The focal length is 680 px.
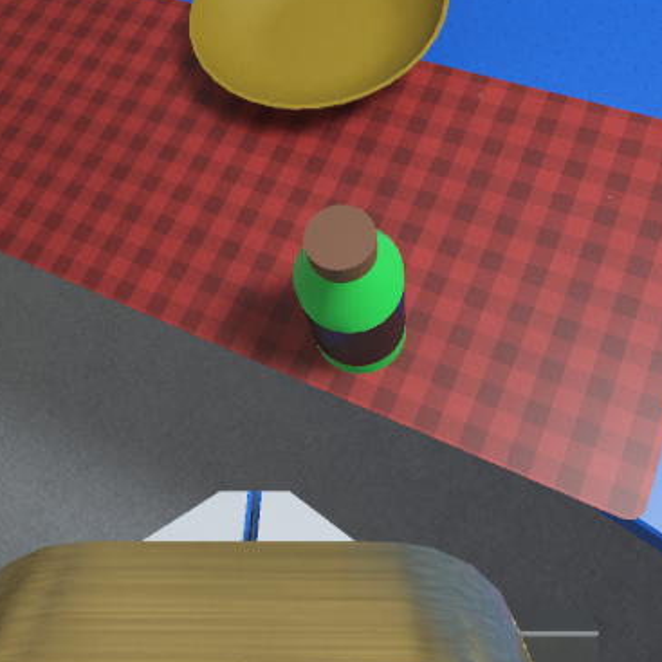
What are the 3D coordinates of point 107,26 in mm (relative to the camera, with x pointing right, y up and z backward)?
(-168, 228, -483)

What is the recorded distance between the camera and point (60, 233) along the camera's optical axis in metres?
0.425

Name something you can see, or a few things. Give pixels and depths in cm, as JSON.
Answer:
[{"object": "bottle", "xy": [350, 289], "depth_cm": 28.5}, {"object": "bowl", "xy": [318, 9], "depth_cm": 45.8}]

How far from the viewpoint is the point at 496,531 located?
3.589ft

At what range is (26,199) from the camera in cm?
43.7

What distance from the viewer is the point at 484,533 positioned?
1.095 m

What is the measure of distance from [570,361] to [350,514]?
0.818 meters

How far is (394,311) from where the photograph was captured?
1.018ft

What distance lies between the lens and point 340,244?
27.3cm

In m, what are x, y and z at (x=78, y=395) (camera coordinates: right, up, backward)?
(-0.470, -0.120, -1.246)

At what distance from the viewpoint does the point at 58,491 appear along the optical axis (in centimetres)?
119.0

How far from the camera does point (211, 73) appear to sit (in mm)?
412

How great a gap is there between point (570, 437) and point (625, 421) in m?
0.028
